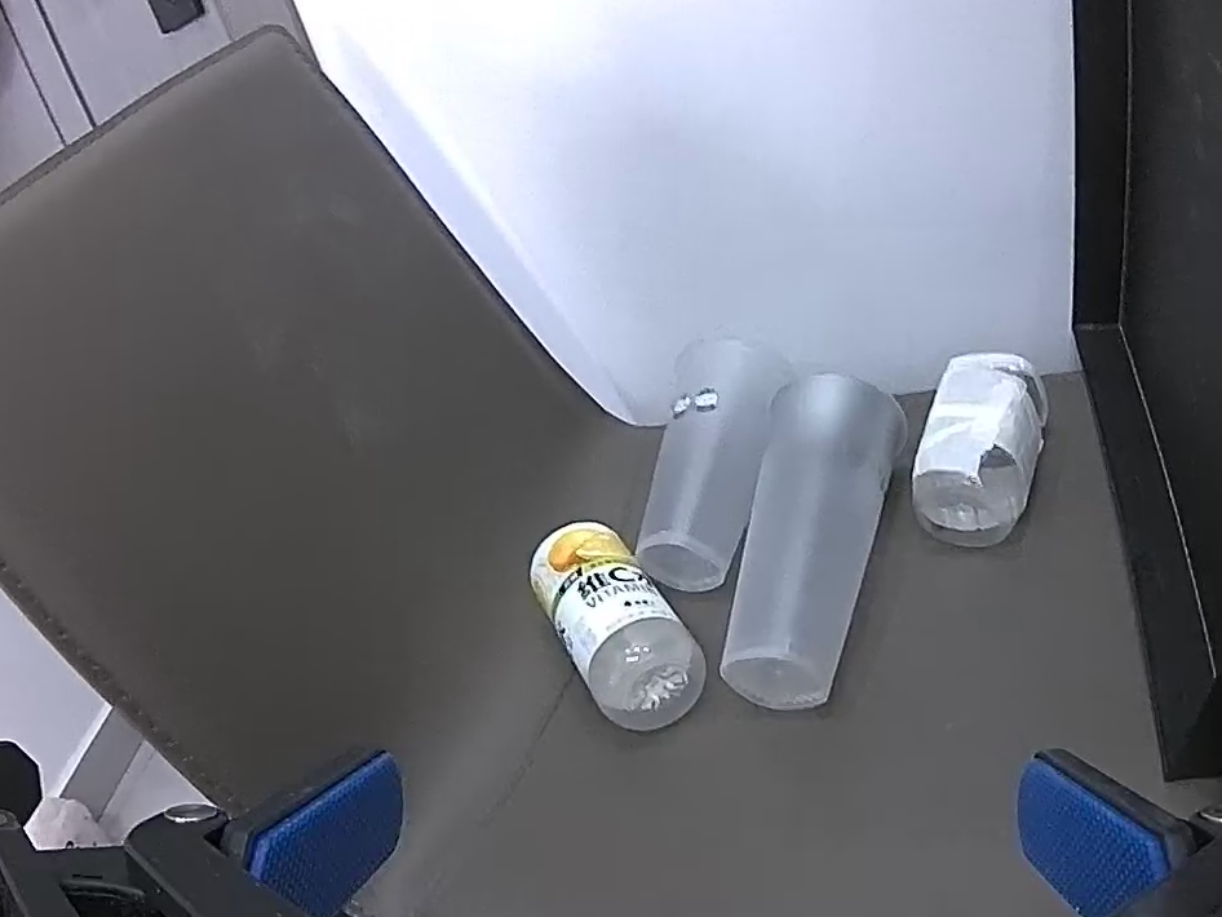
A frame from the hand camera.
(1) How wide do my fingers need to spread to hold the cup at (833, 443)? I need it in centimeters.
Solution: Roughly 6 cm.
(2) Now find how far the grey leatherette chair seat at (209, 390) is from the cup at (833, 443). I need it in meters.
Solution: Approximately 0.33 m.
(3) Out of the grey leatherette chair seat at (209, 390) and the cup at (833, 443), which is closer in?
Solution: The grey leatherette chair seat, by the look of it.
